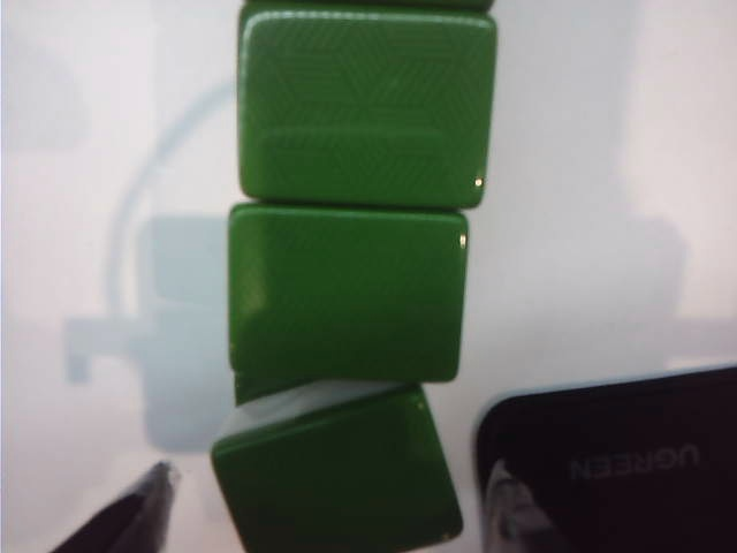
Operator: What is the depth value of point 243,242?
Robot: 9.3 centimeters
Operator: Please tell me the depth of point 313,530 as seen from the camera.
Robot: 10.4 centimeters
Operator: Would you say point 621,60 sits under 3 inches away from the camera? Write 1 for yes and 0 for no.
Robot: 0
